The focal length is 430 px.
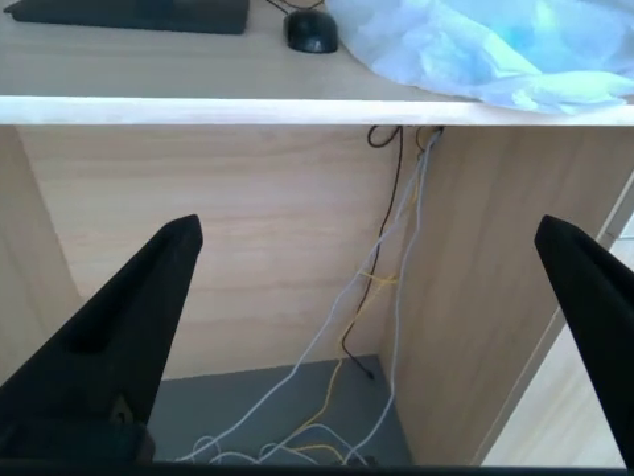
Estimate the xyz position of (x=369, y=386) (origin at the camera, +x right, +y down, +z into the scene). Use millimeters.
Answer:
(143, 410, 1158)

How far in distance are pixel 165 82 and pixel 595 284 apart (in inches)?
12.62

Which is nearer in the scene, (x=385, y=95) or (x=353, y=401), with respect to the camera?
(x=385, y=95)

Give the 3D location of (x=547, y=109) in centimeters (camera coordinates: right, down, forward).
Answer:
(17.0, -9.5, 30.8)

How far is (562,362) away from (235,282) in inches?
26.89

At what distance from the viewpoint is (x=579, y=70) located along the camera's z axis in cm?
30.8

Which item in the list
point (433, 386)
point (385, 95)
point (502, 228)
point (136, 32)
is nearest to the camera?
point (385, 95)

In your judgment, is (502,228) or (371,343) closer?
(502,228)

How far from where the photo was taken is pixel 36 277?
0.776 metres

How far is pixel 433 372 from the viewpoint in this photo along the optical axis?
2.957ft

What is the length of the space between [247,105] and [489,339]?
1.867 ft

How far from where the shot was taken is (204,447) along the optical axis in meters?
1.041

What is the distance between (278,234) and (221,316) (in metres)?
0.275

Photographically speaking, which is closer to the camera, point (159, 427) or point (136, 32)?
point (136, 32)

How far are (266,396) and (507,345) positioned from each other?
0.699m

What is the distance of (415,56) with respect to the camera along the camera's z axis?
1.102 ft

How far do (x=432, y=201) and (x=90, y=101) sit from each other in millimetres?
677

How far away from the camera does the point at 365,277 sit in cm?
105.1

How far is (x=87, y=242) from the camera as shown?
0.873 metres

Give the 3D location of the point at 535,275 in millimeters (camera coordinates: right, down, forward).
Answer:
(300, 53, 572)

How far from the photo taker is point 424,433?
970 mm

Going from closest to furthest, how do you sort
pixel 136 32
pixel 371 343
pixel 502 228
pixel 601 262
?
pixel 601 262
pixel 136 32
pixel 502 228
pixel 371 343

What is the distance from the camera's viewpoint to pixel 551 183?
532 mm
